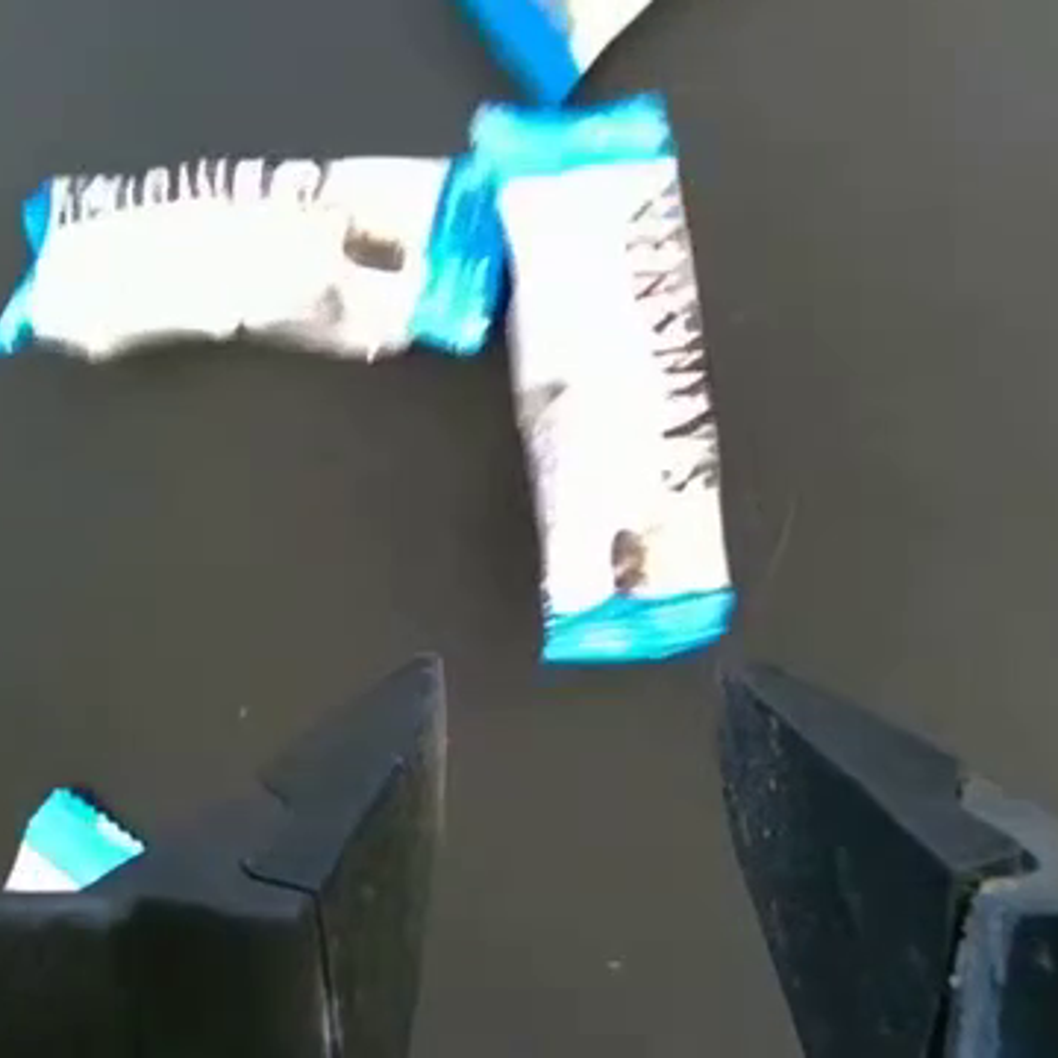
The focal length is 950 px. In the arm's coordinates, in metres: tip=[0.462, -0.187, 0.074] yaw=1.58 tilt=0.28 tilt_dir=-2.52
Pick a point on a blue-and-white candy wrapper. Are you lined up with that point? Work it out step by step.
Blue-and-white candy wrapper: pixel (618, 427)
Where the gripper would land: (619, 600)
Gap right in the picture ~ -0.001 m
Gap up in the picture ~ 0.029 m
Picture right, in the arm's axes = (cos(yaw), sin(yaw)) = (cos(1.58), sin(1.58)) = (-0.009, 1.000)
Picture up, in the arm's axes = (-sin(yaw), cos(yaw)) = (-1.000, -0.009)
Move = gap right * picture right + gap up * picture up = -0.001 * (-0.009, 1.000) + 0.029 * (-1.000, -0.009) = (-0.029, -0.001) m
New position = tip + move = (0.462, -0.187) + (-0.029, -0.001) = (0.433, -0.188) m
Length of the move = sqrt((-0.029)**2 + (-0.001)**2) = 0.029 m
Lined up (within 0.02 m)? 0.029 >= 0.02, so no
